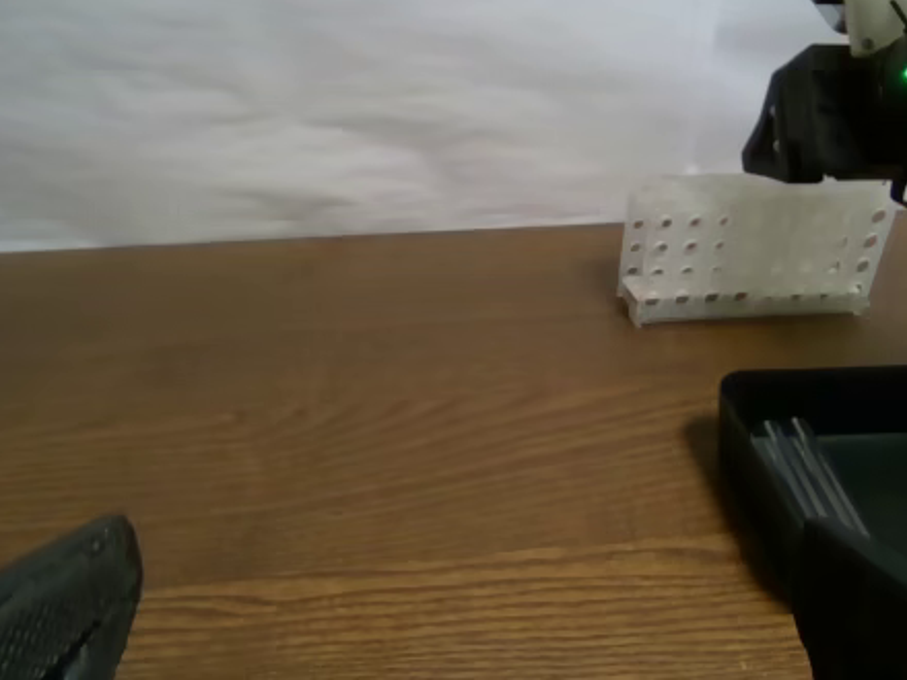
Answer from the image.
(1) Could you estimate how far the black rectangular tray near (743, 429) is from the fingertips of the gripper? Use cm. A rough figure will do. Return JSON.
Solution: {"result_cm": 27}
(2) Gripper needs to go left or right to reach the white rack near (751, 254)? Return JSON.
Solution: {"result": "right"}
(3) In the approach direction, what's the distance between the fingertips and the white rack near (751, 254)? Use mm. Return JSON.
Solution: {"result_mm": 380}
